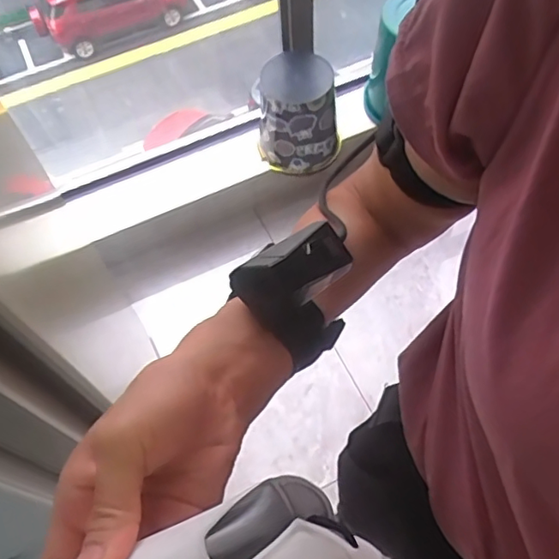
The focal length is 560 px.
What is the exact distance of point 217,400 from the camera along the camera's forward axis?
25.8 cm

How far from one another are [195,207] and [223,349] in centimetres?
129.2

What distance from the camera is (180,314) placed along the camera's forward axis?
70.18 inches

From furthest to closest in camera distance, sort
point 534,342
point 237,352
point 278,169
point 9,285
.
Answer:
point 278,169 → point 9,285 → point 237,352 → point 534,342

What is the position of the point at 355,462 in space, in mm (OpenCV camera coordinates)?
(67, 162, 496)

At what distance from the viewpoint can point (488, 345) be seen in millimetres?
223

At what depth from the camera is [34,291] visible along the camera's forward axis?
1.428m

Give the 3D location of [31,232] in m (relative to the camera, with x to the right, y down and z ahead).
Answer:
(-0.623, -0.117, 1.405)

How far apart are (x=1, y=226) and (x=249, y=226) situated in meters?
0.689

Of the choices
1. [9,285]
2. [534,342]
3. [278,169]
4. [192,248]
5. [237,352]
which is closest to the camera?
[534,342]

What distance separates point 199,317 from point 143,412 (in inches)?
63.69

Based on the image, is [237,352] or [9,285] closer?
[237,352]

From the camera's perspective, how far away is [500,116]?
0.217 meters

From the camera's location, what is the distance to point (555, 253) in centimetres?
19.9

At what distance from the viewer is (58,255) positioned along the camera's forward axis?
140.0cm

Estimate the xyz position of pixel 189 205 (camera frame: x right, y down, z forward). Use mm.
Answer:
(-245, -201, 1517)

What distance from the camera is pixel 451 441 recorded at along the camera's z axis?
33.7cm

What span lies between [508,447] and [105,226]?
136.2cm

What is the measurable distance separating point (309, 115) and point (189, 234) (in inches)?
20.00

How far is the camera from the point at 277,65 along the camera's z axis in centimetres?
141.3

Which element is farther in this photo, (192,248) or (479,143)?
(192,248)

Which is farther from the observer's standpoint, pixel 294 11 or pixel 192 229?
pixel 192 229

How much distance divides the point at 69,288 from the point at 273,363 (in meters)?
1.337
